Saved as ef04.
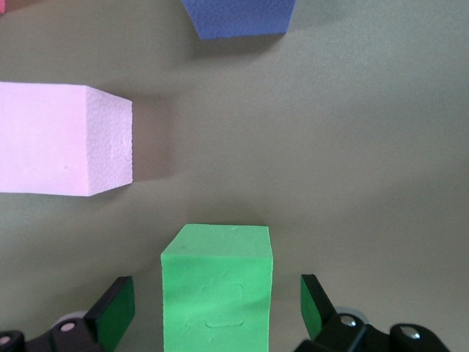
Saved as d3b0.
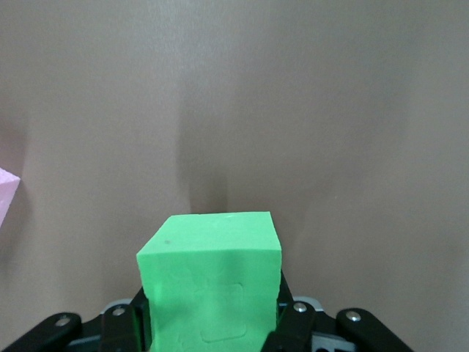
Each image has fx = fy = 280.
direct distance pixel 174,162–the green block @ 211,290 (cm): 10
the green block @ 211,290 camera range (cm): 12
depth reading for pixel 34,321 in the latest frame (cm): 22
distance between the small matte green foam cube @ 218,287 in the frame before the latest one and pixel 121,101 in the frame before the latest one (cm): 13
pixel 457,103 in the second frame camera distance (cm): 18
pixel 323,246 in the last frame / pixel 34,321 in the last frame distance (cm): 23
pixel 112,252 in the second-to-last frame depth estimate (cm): 22
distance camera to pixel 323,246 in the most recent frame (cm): 21
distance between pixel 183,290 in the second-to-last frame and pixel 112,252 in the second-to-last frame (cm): 9
